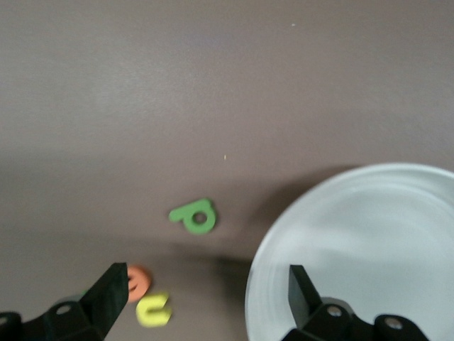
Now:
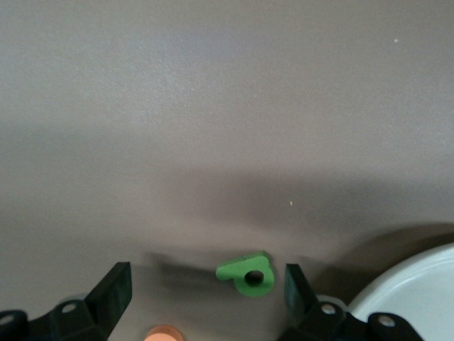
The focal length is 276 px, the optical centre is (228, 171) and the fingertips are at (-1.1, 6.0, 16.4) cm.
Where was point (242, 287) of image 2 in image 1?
[191, 226]
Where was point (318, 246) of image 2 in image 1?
[247, 192]
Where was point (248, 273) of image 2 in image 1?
[194, 214]
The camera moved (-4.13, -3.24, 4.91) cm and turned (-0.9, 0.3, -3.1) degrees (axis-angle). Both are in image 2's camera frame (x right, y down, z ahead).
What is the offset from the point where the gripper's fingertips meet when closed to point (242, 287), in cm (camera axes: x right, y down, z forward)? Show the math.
Same point in image 1: (191, 226)
Lens distortion: small
Without the rotation = (191, 226) rotated by (0.9, -0.3, 3.1) degrees = (187, 219)
Parallax in y = 219 - 287 = -68 px
Pixels from centre = 219 - 171 = 48 px
Depth = (focal length * move down - pixels from centre * move ahead) / parallax = (276 * (-3.24) - 48 * 4.91) / (-68) = (-894.24 - 235.68) / (-68) = -1129.92 / (-68) = 16.6 cm
Right of the camera = (x - centre x) * depth / focal length = (242 - 228) * 16.6 / 276 = 0.8 cm
Down from the camera = (y - centre y) * depth / focal length = (287 - 171) * 16.6 / 276 = 7.0 cm
Offset = (right, down, depth) - fingertips = (0.8, 7.0, 16.6) - (-1.1, 6.0, 16.4) = (1.9, 1.0, 0.2) cm
Would closing now pinch that exact spot? maybe
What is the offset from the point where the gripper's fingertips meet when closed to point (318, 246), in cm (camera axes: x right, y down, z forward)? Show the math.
Same point in image 1: (247, 192)
Lens distortion: small
Without the rotation = (247, 192) rotated by (0.9, -0.3, 3.1) degrees = (244, 189)
Parallax in x = 244 - 318 = -74 px
Pixels from centre = 244 - 228 = 16 px
Depth = (focal length * move right - pixels from centre * move ahead) / parallax = (276 * (-4.13) - 16 * 4.91) / (-74) = (-1139.88 - 78.56) / (-74) = -1218.44 / (-74) = 16.5 cm
Right of the camera = (x - centre x) * depth / focal length = (318 - 228) * 16.5 / 276 = 5.4 cm
Down from the camera = (y - centre y) * depth / focal length = (246 - 171) * 16.5 / 276 = 4.5 cm
Offset = (right, down, depth) - fingertips = (5.4, 4.5, 16.5) - (-1.1, 6.0, 16.4) = (6.5, -1.5, 0.1) cm
Would closing now pinch that exact spot? no
